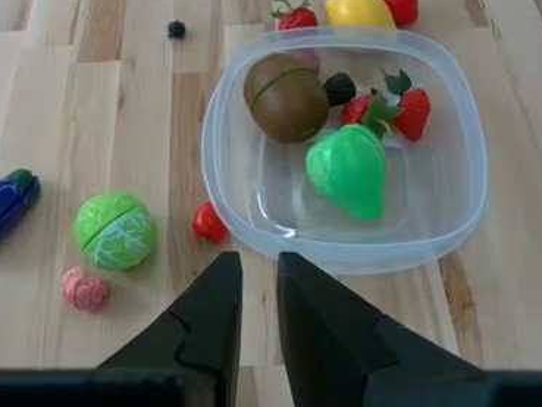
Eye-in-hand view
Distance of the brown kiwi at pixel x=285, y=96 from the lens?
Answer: Looks like 32.6 cm.
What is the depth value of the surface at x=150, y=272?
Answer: Around 30.7 cm.
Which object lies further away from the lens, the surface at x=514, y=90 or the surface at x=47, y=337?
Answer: The surface at x=514, y=90 is the more distant one.
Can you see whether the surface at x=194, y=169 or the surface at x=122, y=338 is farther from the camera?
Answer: That would be the surface at x=194, y=169.
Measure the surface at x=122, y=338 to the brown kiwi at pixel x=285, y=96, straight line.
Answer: About 19.1 cm apart.
